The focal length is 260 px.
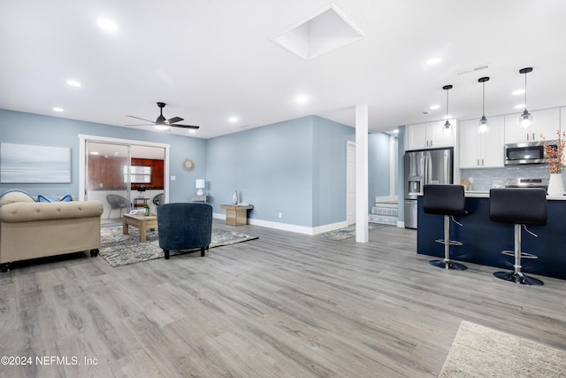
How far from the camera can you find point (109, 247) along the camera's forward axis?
4.44 m

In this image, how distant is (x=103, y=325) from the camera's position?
6.69ft

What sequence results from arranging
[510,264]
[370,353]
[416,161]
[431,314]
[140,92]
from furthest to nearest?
[416,161], [140,92], [510,264], [431,314], [370,353]

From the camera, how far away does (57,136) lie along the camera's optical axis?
237 inches

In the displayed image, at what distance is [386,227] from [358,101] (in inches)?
137

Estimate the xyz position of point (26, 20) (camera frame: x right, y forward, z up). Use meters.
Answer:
(-2.45, 2.44, 1.60)

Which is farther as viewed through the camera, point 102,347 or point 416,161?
point 416,161

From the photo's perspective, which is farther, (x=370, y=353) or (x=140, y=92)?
(x=140, y=92)

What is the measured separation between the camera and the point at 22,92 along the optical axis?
4355mm

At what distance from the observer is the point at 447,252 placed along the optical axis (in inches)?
139

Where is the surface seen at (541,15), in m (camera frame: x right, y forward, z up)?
(2.32, 2.29, 1.55)

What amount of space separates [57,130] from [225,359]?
7036mm

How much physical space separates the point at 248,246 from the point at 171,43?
324cm

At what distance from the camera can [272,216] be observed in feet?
21.6

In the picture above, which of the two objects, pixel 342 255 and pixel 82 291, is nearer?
pixel 82 291

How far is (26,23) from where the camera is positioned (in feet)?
8.12

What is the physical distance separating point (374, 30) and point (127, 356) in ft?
11.2

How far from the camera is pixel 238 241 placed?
4.94 metres

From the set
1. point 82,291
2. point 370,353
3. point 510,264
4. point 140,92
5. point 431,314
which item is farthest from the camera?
point 140,92

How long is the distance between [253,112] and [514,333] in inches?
204

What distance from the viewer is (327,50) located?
2.95 m

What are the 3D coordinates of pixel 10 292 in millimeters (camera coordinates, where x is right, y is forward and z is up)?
(-2810, 2629, -1066)

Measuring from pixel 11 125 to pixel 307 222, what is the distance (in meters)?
6.76
